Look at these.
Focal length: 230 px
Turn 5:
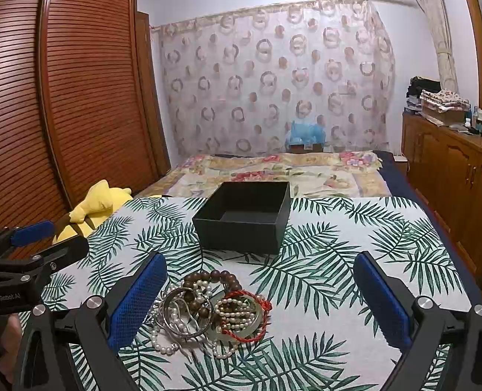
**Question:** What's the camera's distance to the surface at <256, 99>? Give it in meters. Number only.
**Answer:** 2.05

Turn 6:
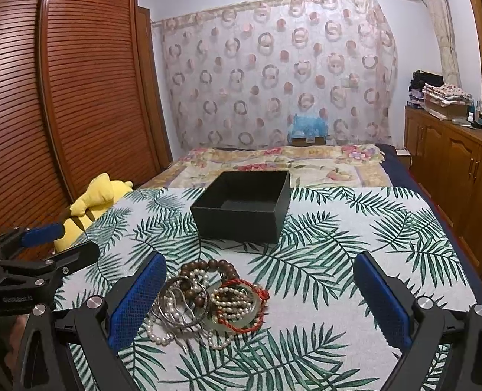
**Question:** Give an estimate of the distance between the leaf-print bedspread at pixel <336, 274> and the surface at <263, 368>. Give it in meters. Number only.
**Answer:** 0.14

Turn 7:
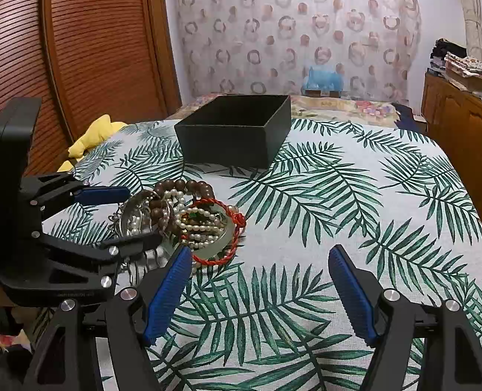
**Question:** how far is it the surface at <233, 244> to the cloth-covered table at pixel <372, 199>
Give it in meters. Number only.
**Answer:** 0.15

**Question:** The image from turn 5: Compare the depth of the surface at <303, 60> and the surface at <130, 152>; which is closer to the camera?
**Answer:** surface at <130, 152>

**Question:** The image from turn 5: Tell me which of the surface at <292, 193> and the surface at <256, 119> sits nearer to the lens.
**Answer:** surface at <292, 193>

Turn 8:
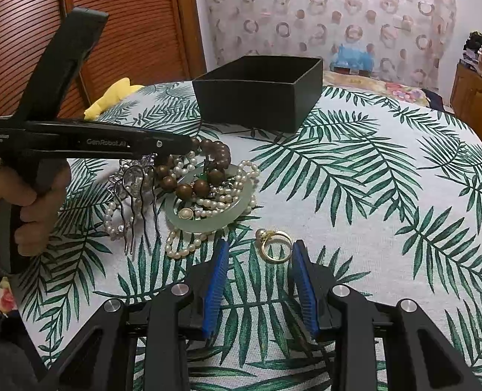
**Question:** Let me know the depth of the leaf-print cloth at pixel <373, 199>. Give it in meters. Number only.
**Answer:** 0.16

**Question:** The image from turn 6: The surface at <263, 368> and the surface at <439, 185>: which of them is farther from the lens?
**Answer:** surface at <439, 185>

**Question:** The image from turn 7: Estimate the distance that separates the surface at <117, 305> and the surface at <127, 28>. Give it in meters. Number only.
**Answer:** 1.45

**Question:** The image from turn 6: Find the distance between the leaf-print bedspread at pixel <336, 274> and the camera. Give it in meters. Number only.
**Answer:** 0.25

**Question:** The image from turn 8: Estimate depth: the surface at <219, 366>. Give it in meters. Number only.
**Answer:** 0.10

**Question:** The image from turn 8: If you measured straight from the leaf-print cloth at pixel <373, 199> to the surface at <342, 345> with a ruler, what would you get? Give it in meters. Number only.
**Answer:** 0.13

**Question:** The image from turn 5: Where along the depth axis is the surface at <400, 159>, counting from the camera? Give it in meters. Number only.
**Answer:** 1.81

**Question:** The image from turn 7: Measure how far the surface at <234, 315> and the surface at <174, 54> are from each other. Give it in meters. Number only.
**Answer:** 2.60

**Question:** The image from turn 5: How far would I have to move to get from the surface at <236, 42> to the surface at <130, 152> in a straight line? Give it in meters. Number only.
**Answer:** 1.45

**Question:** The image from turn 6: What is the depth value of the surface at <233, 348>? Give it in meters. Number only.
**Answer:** 0.19

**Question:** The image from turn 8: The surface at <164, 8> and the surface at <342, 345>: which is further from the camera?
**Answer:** surface at <164, 8>

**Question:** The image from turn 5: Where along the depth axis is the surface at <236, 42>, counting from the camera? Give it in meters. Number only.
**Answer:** 1.84

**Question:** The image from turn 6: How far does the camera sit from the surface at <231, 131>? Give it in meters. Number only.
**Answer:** 2.28

